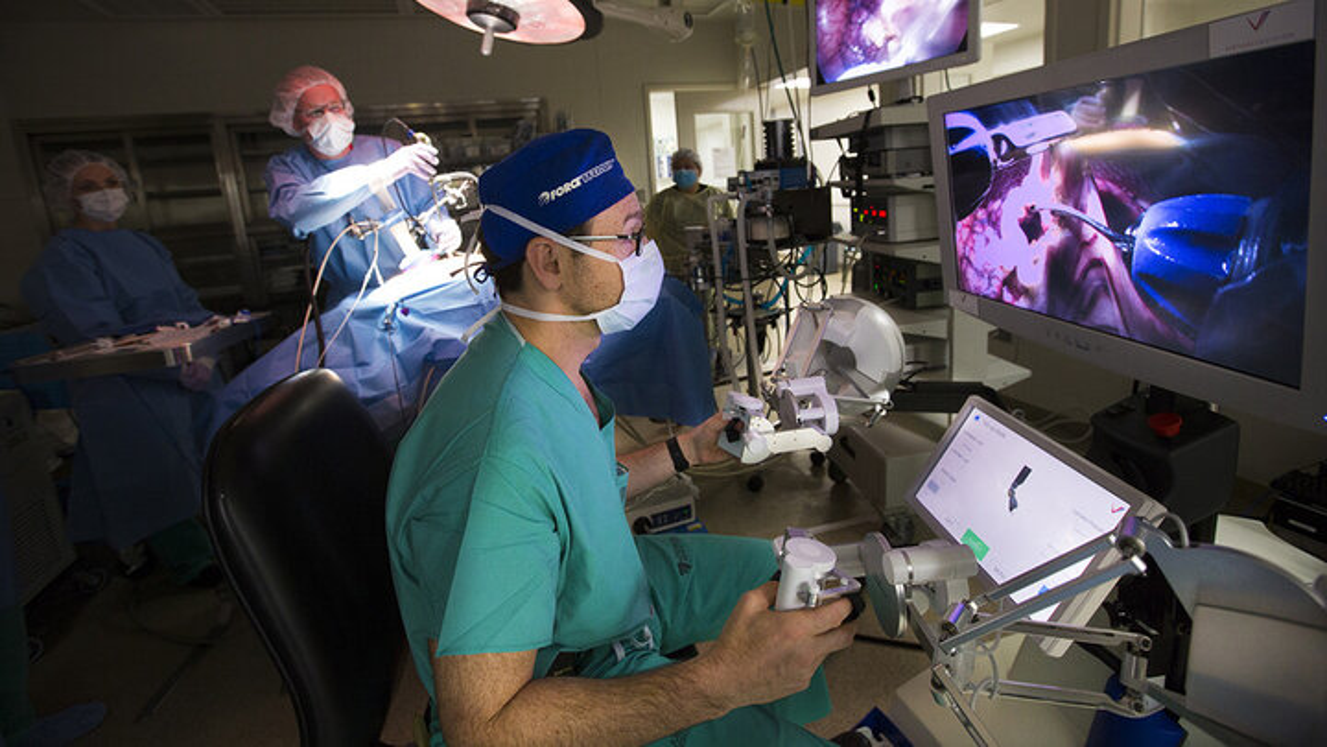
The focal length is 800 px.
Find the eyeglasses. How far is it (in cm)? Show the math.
Location: (616, 238)
Endpoints: (568, 237), (640, 240)
Span in the image = sqrt((640 - 568)**2 + (240 - 237)**2) = 72 px
Actual span ~ 8.8 cm
Distance from the camera = focal length * actual span / span in the image = 800 * 8.8 / 72 = 97.8 cm
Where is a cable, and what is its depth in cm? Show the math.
Location: (314, 294)
Endpoints: (295, 371), (351, 224)
Span in the image = sqrt((351 - 295)**2 + (371 - 224)**2) = 157 px
Actual span ~ 33.2 cm
Distance from the camera = focal length * actual span / span in the image = 800 * 33.2 / 157 = 169.2 cm
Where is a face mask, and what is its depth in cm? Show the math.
Location: (633, 281)
Endpoints: (485, 209), (657, 299)
Span in the image = sqrt((657 - 485)**2 + (299 - 209)**2) = 194 px
Actual span ~ 24.7 cm
Distance from the camera = focal length * actual span / span in the image = 800 * 24.7 / 194 = 101.9 cm
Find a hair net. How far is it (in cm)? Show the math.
Location: (550, 189)
Endpoints: (481, 227), (612, 152)
Span in the image = sqrt((612 - 481)**2 + (227 - 152)**2) = 151 px
Actual span ~ 17.1 cm
Distance from the camera = focal length * actual span / span in the image = 800 * 17.1 / 151 = 90.6 cm
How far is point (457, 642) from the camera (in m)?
0.687
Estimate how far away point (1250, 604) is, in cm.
58.0
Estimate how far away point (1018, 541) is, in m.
0.904
